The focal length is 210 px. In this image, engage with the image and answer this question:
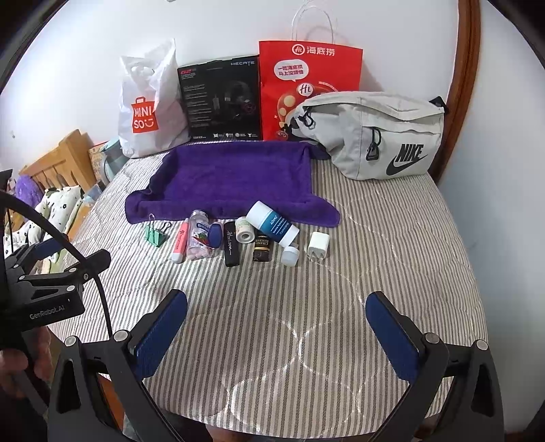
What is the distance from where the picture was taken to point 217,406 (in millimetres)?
178

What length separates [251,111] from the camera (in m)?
0.465

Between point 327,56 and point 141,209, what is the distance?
49.8cm

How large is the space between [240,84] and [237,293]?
0.458 metres

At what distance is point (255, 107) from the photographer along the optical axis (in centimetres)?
45.6

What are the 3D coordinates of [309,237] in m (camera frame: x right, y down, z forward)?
(0.052, 0.010, 0.332)

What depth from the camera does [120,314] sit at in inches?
9.56

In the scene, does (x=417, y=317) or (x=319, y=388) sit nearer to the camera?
(x=319, y=388)

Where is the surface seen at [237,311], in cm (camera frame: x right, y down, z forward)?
(-5.2, 10.6, 25.8)

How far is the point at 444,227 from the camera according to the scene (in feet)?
1.119

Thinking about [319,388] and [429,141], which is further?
[429,141]

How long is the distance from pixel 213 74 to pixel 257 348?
0.562 m

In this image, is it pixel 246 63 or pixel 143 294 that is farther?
pixel 246 63

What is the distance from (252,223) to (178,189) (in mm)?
218

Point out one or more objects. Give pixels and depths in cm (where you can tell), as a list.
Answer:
- clear pill bottle (199,240)
- white charger plug (318,245): 29.4 cm
- purple towel (232,177): 42.5 cm
- striped bed (392,238): 32.8 cm
- black tube (231,248): 30.9 cm
- white-and-blue bottle (273,226): 29.6 cm

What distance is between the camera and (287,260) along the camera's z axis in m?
0.293

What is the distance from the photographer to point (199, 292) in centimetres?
27.4

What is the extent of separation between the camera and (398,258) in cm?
30.4
